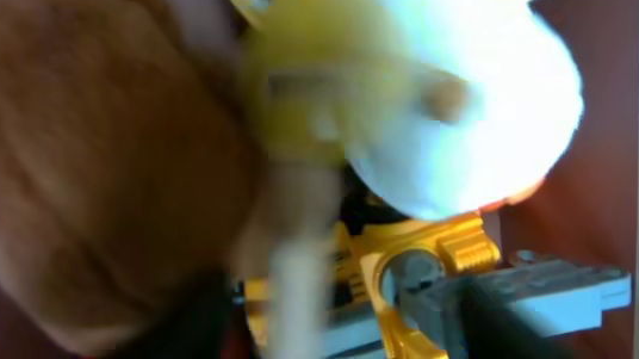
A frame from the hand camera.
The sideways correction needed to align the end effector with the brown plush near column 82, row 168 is 5 cm left.
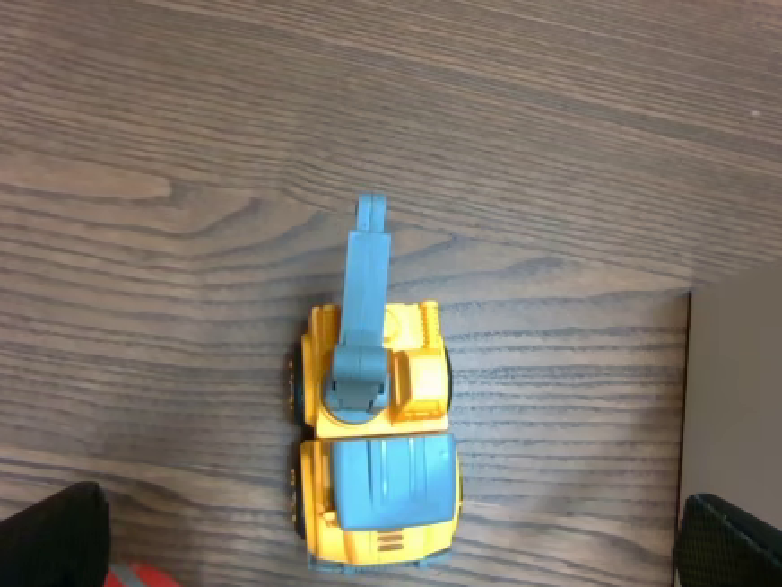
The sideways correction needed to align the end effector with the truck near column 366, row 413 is 1 cm left.
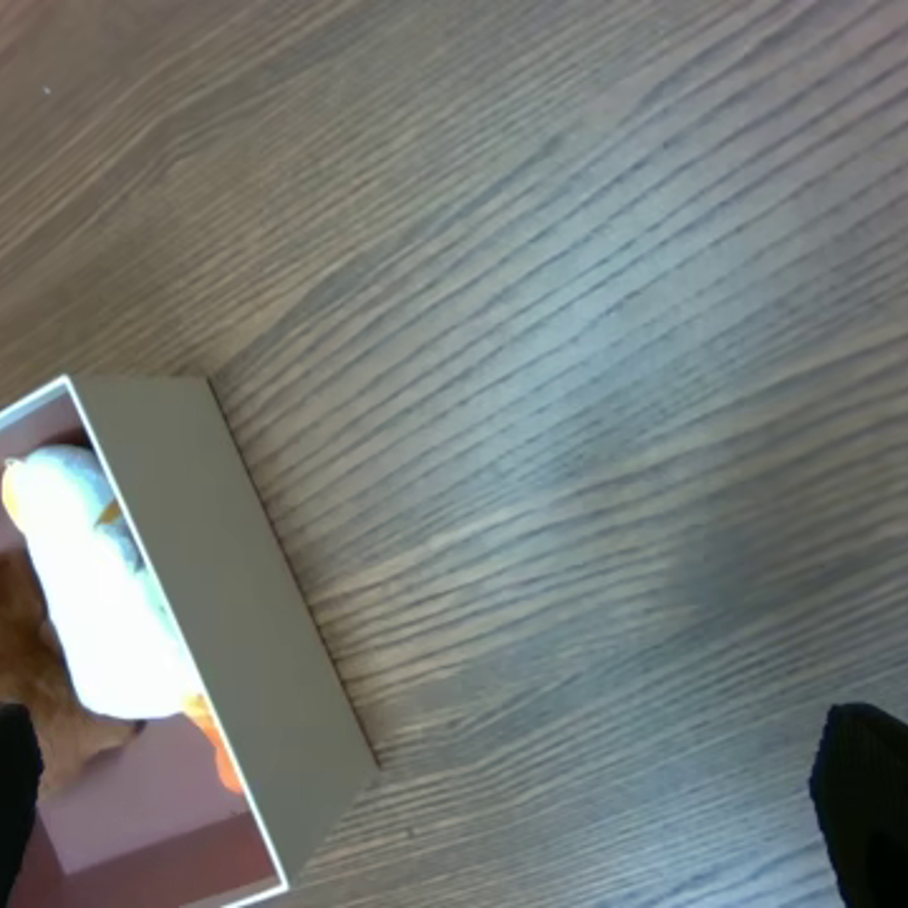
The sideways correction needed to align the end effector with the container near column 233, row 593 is 7 cm left.
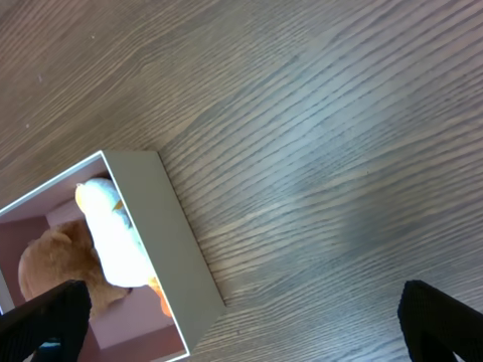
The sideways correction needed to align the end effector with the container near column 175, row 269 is 6 cm left.
